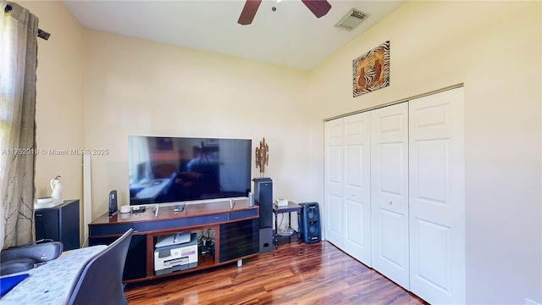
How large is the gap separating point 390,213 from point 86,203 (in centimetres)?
339

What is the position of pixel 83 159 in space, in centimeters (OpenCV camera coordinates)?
(-215, 8, 223)

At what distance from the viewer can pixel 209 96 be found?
9.21ft

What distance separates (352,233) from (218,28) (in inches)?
121

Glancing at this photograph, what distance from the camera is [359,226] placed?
8.27ft

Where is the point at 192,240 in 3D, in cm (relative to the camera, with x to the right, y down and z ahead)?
(-90, 101, 224)

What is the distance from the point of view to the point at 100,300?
2.62 feet

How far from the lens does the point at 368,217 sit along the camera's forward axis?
2389mm

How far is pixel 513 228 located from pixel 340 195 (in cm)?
164

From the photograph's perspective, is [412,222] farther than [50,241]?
Yes

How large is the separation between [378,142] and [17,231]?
3135 mm

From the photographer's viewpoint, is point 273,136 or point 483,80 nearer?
point 483,80

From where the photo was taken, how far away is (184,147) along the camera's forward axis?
91.3 inches

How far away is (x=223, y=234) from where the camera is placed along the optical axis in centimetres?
226

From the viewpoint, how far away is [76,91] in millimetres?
2154

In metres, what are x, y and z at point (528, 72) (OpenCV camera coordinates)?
(1.61, -0.50, 1.22)

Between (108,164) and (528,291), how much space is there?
3843 millimetres

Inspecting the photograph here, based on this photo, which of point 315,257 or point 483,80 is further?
point 315,257

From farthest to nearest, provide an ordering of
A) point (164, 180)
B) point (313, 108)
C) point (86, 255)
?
point (313, 108) > point (164, 180) > point (86, 255)

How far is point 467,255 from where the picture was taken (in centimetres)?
152

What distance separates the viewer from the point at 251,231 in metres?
2.43

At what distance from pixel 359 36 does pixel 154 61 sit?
2634 mm

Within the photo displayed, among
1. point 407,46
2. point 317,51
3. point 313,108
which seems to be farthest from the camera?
point 313,108
